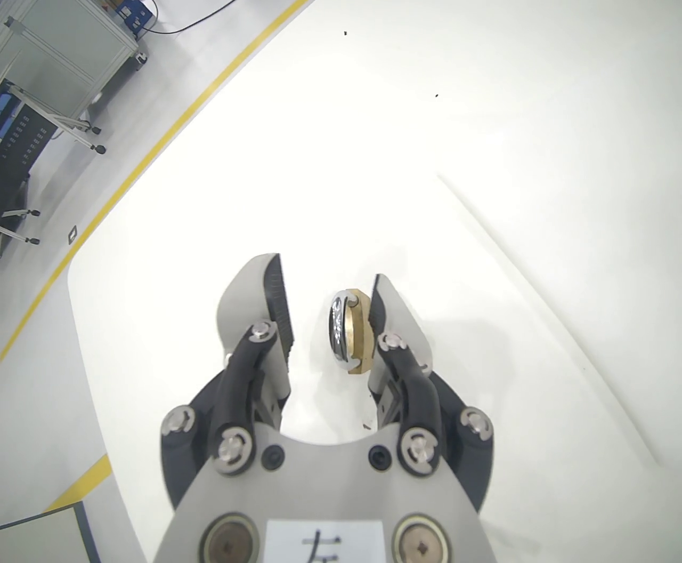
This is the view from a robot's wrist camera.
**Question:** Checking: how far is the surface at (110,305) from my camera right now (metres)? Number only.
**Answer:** 0.256

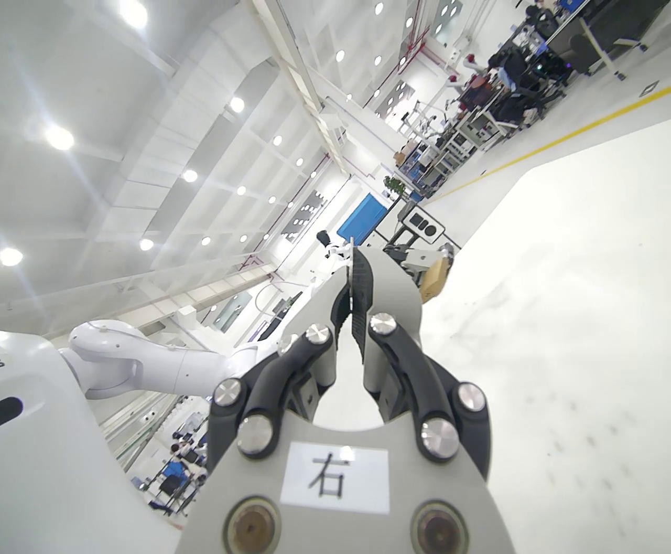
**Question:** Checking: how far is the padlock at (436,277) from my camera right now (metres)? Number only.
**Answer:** 0.241

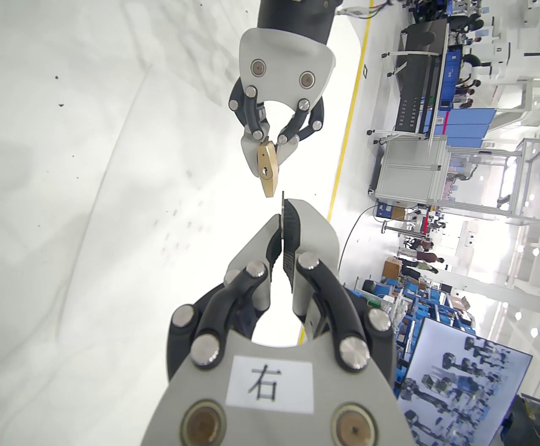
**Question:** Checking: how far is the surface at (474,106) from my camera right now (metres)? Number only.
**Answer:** 5.237

